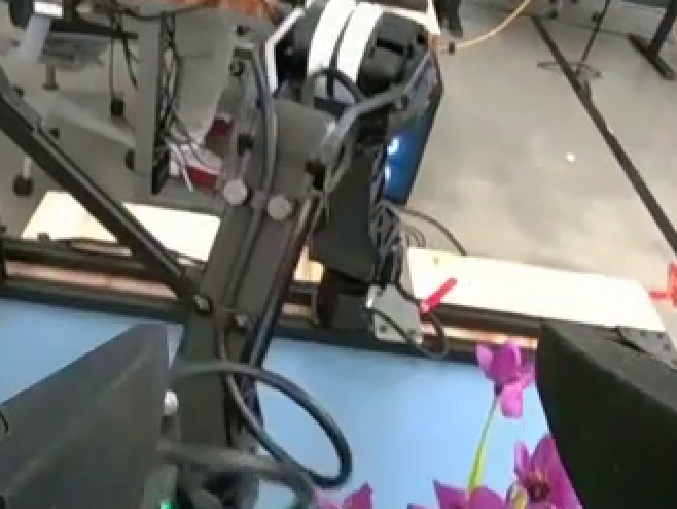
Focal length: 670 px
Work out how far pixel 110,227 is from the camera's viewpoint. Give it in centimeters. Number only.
60.2
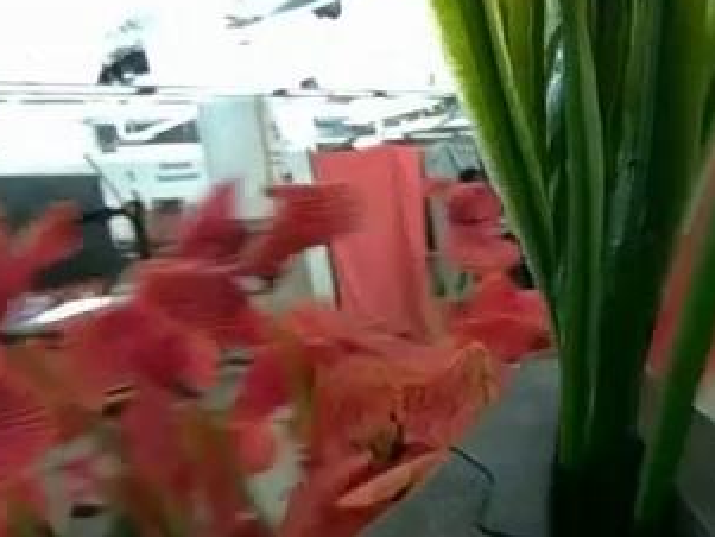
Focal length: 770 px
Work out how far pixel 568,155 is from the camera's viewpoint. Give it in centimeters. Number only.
8.4
